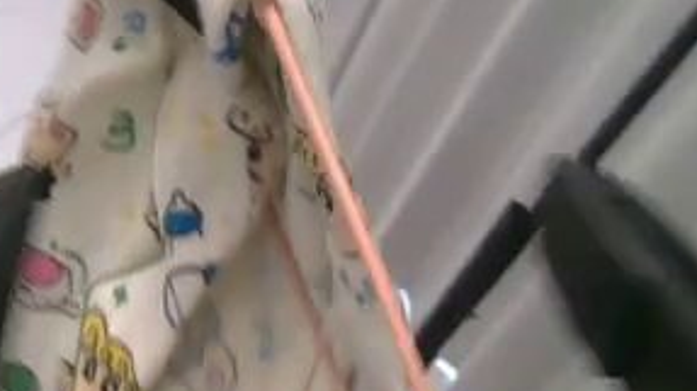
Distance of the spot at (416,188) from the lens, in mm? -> 1764
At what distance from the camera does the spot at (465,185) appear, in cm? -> 168.3
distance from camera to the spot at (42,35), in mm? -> 1977
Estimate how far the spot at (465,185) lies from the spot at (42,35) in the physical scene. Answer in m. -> 1.149
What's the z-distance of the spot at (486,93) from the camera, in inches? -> 63.4
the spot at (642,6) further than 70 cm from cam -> Yes.
